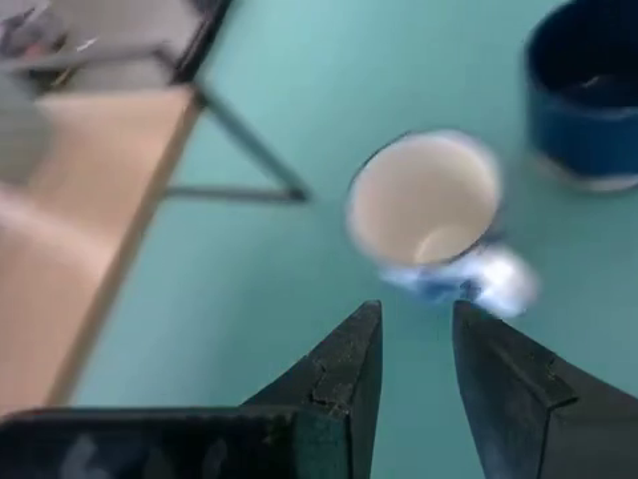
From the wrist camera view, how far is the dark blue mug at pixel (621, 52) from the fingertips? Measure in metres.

0.287

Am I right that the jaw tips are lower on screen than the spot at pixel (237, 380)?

no

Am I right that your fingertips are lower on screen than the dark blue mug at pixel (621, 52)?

yes

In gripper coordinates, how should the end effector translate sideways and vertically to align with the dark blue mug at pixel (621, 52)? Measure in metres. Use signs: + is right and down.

[0.157, -0.079]

